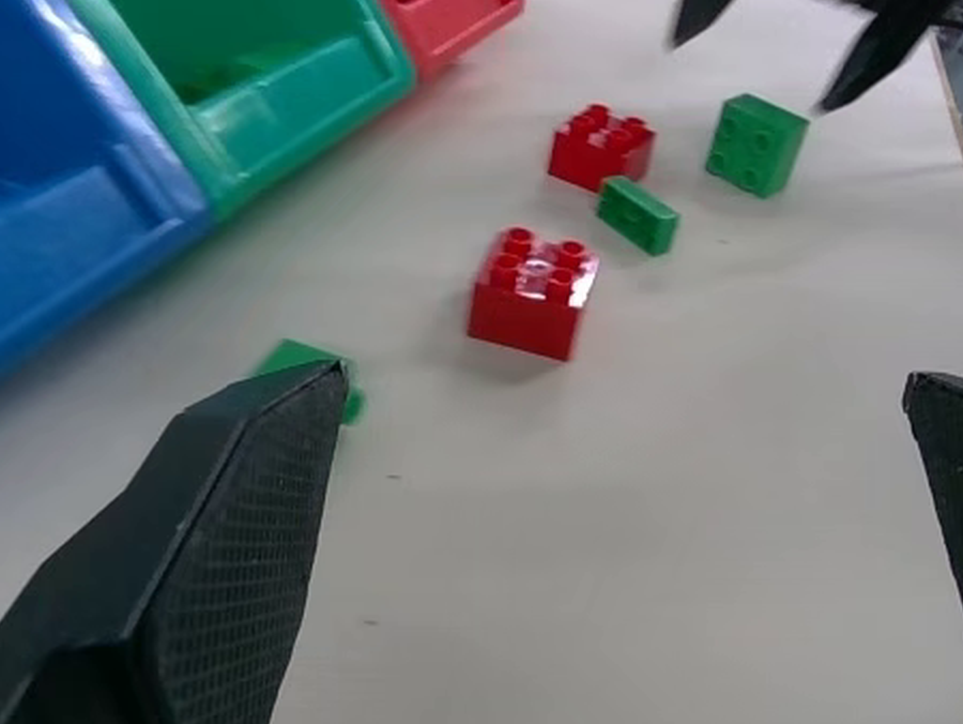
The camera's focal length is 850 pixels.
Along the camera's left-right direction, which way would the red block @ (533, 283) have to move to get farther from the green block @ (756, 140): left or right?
Left
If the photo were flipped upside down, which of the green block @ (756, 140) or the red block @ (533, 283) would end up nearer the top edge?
The red block
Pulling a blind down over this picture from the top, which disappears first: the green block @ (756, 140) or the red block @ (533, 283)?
The green block
